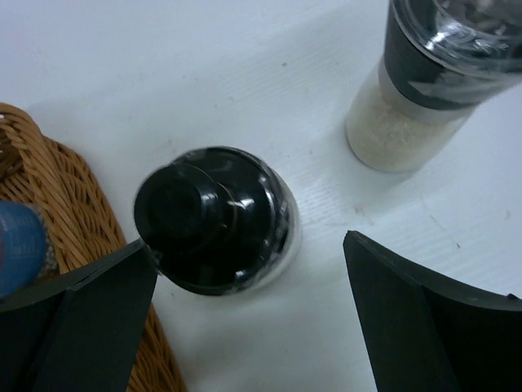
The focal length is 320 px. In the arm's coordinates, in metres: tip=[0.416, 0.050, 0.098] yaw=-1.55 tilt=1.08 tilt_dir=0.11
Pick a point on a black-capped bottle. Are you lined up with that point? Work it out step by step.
Black-capped bottle: pixel (214, 216)
Going straight down, the gripper lands at: (251, 240)
Offset right in the image ≈ 0.002 m
Offset up in the image ≈ 0.002 m
Image right, in the arm's axes = (cos(yaw), sin(yaw)) = (cos(-1.55), sin(-1.55)) = (0.021, -1.000)
Image up, in the arm's axes = (-sin(yaw), cos(yaw)) = (1.000, 0.021)
Move = offset right * image right + offset up * image up = 0.002 * (0.021, -1.000) + 0.002 * (1.000, 0.021) = (0.002, -0.002) m
New position = tip + move = (0.416, 0.050) + (0.002, -0.002) = (0.418, 0.048) m
Distance to move = sqrt(0.002^2 + (-0.002)^2) = 0.003 m
Lined up (within 0.02 m)? 0.003 < 0.02, so yes
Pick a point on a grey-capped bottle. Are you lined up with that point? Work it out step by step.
Grey-capped bottle: pixel (432, 73)
Going straight down, the gripper lands at: (251, 240)
Offset right in the image ≈ 0.071 m
Offset up in the image ≈ 0.050 m
Image right, in the arm's axes = (cos(yaw), sin(yaw)) = (cos(-1.55), sin(-1.55)) = (0.021, -1.000)
Image up, in the arm's axes = (-sin(yaw), cos(yaw)) = (1.000, 0.021)
Move = offset right * image right + offset up * image up = 0.071 * (0.021, -1.000) + 0.050 * (1.000, 0.021) = (0.051, -0.070) m
New position = tip + move = (0.416, 0.050) + (0.051, -0.070) = (0.467, -0.020) m
Distance to move = sqrt(0.051^2 + (-0.070)^2) = 0.087 m
Lined up (within 0.02 m)? 0.087 >= 0.02, so no
